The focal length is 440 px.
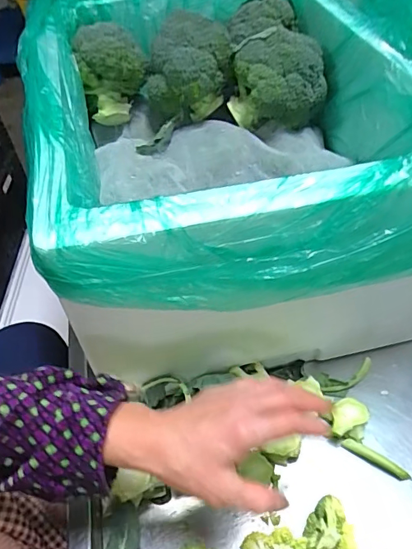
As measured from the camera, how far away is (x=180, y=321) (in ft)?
1.41

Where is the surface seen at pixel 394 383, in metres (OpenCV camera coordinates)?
(0.228, 0.133, 0.521)

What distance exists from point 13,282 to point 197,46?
36.93 inches

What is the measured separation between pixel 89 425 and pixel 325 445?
0.28m

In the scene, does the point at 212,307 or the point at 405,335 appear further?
the point at 405,335

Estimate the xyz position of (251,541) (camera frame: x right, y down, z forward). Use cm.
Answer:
(3.9, 23.5, 36.7)

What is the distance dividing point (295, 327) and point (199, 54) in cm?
42.5

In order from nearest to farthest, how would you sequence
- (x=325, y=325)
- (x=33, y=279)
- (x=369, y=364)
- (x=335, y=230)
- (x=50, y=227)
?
(x=50, y=227) < (x=335, y=230) < (x=325, y=325) < (x=369, y=364) < (x=33, y=279)

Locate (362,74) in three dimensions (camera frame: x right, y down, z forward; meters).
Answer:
(0.198, -0.250, 0.583)

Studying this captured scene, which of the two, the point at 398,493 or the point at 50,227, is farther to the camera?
the point at 398,493

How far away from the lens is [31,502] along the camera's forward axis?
43.7cm

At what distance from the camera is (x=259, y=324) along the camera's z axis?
1.476 ft

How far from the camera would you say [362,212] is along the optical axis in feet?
1.22

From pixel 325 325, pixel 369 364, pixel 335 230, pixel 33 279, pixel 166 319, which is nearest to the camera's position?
pixel 335 230

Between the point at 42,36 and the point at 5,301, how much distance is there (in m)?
0.88

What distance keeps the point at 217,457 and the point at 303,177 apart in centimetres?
23.2

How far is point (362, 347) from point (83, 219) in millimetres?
372

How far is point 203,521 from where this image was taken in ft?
1.38

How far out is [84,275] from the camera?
34.7 cm

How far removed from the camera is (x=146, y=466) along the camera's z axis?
30.8cm

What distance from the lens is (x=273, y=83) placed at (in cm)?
62.6

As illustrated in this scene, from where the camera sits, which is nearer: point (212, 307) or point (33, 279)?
point (212, 307)

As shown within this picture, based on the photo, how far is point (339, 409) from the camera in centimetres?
47.7
